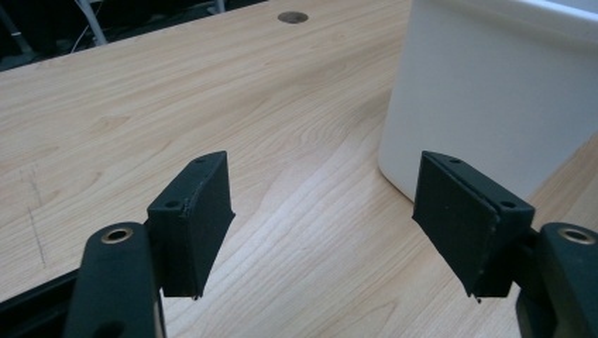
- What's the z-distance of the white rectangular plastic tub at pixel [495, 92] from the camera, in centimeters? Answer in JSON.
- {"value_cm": 15.2}
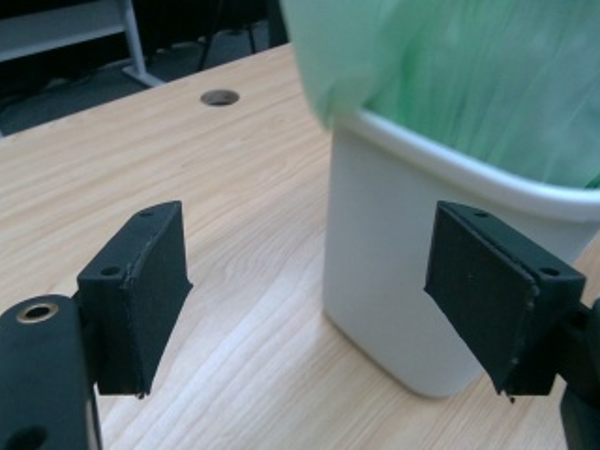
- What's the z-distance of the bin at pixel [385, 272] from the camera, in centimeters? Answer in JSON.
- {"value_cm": 20.2}
